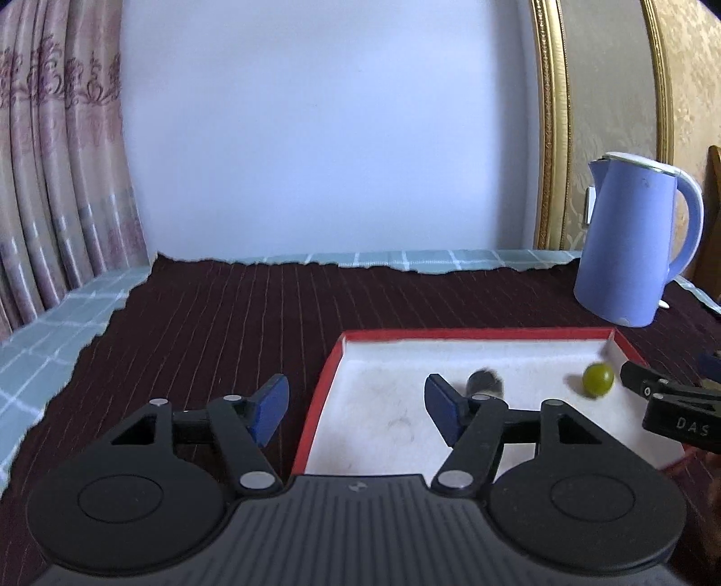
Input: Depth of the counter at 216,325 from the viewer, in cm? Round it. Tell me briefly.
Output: Approximately 43 cm.
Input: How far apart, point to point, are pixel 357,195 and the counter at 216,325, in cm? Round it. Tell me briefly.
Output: Estimated: 55 cm.
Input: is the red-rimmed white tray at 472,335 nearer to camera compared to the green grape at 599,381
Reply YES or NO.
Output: NO.
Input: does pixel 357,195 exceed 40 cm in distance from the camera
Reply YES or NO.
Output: YES.
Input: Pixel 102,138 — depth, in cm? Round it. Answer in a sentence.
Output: That's 78 cm.
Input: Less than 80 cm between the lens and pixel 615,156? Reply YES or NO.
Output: YES.
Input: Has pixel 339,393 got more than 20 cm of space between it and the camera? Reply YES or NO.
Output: YES.
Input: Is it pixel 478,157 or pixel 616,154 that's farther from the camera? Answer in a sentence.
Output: Pixel 478,157 is the more distant one.
